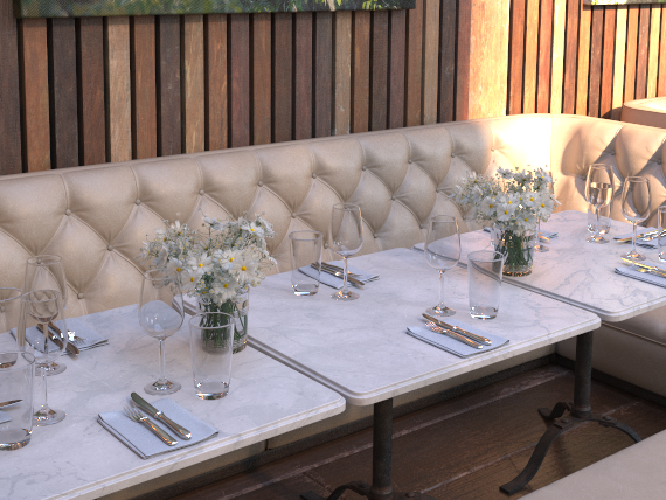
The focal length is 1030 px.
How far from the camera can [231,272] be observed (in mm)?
2231

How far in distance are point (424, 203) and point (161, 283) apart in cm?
218

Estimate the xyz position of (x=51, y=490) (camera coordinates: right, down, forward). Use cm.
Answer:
(-46, 39, 182)

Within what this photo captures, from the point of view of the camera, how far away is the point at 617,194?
434cm

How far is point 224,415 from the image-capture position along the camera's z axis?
2.09m

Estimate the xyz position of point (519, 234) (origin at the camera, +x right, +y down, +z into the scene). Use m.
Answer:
(0.52, -0.04, 2.88)

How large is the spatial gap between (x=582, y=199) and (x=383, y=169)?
98 centimetres

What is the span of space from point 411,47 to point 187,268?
2.34m

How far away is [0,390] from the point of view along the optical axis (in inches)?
75.1

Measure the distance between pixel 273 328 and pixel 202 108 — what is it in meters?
1.45

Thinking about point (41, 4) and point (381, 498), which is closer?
point (381, 498)

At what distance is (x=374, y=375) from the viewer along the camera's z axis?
227 cm

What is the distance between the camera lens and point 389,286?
285cm

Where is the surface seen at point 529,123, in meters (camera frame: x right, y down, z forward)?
(0.89, -0.57, 4.59)

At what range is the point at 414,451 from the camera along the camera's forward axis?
341cm

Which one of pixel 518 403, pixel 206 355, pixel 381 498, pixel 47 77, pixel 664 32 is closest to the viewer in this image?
pixel 206 355

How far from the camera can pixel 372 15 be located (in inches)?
163

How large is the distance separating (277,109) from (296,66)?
7.2 inches

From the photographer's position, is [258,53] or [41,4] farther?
[258,53]

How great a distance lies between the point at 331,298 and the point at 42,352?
92 centimetres

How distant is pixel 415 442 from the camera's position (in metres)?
3.47

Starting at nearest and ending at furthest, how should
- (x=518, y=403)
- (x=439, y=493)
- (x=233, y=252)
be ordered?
(x=233, y=252) < (x=439, y=493) < (x=518, y=403)

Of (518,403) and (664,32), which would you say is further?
(664,32)
